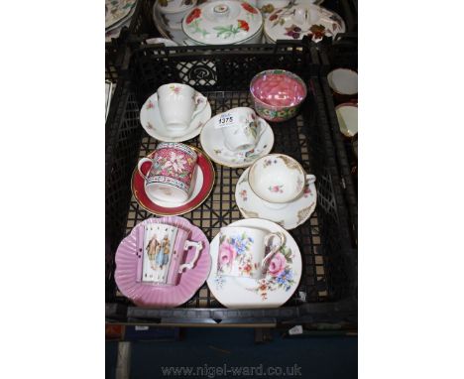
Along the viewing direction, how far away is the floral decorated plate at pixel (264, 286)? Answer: Around 652 mm.
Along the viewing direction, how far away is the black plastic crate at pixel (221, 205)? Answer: Around 738 mm.
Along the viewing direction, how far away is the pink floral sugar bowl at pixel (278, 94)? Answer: Around 791 mm.
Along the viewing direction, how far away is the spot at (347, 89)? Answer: Around 897 mm.
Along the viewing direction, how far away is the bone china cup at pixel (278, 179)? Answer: Around 728 mm.
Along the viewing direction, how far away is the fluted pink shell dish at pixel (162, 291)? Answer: Around 638 mm.
